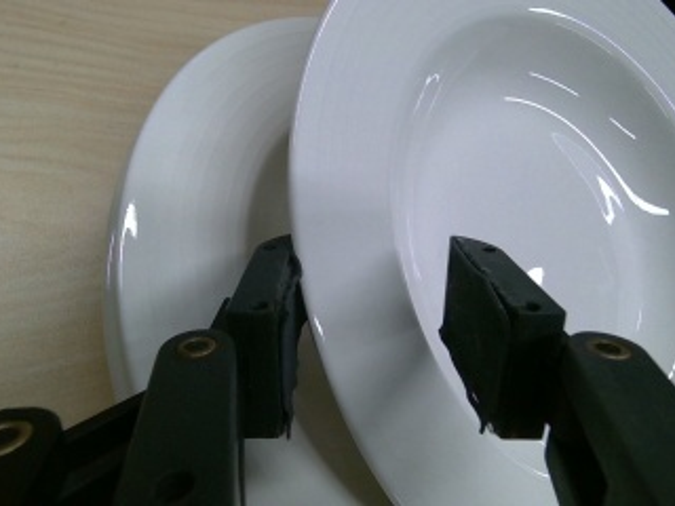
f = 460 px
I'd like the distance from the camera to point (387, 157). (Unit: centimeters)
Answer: The depth is 11.5 centimeters.
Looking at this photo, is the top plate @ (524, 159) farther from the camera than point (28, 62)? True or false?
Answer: True.
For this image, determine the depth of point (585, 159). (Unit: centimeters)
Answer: Roughly 19.2 centimeters.
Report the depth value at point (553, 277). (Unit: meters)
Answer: I'd estimate 0.178 meters.
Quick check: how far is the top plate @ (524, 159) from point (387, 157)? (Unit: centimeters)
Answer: Close to 9.6 centimeters.
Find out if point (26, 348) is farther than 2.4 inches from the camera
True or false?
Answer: True.
